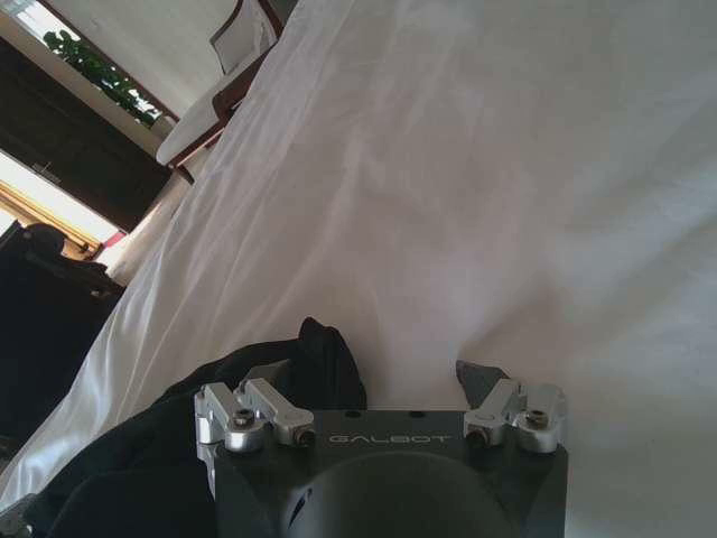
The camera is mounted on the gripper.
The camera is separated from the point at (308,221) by 14.5 in.
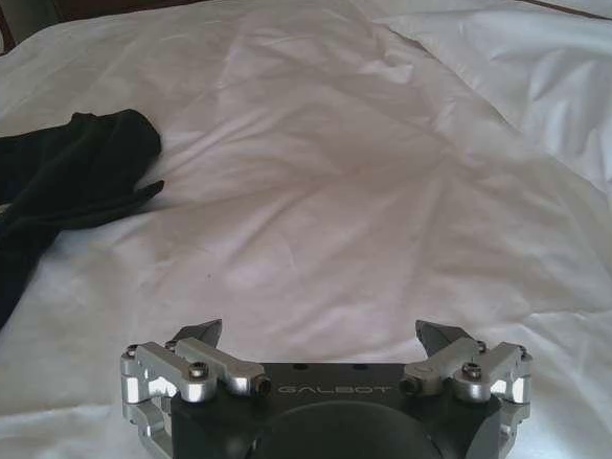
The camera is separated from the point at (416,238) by 12.0 in.
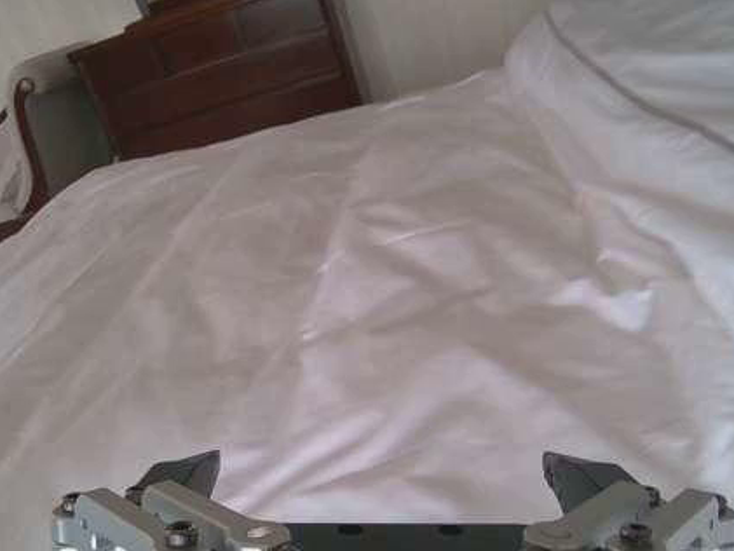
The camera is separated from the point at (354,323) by 24.5 in.
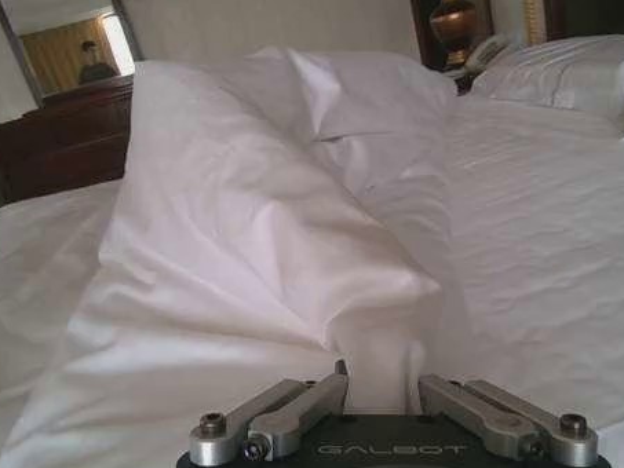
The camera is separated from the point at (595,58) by 52.0 in.
